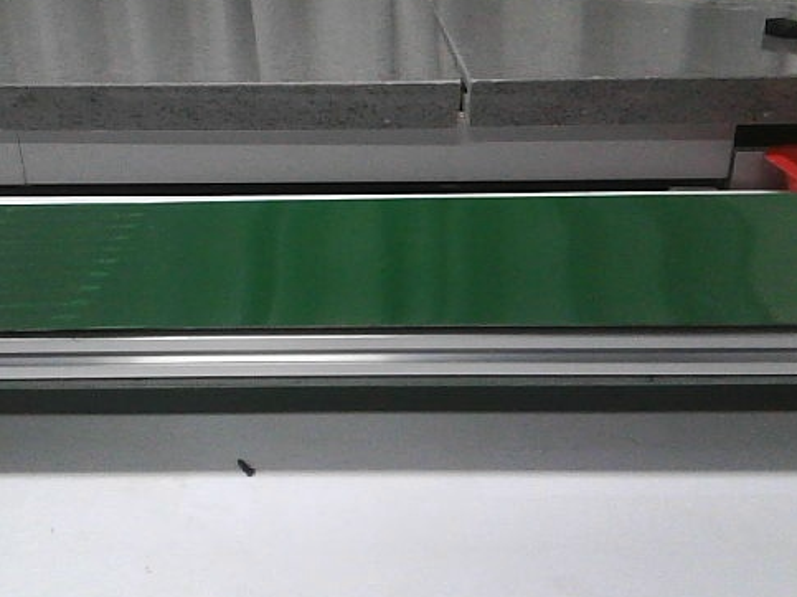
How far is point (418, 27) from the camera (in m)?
1.229
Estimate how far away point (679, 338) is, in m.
0.341
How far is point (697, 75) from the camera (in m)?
0.631
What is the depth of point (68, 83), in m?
0.650
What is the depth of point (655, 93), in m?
0.635
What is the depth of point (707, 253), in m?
0.398
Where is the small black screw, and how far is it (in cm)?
(249, 470), 36.1 cm
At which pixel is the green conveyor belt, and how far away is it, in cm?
(758, 259), 38.8 cm
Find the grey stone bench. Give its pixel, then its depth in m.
(609, 84), 0.634 m
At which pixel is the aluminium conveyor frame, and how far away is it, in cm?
(591, 355), 34.5 cm
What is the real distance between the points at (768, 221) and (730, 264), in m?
0.063
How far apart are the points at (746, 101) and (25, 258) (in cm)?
53.9
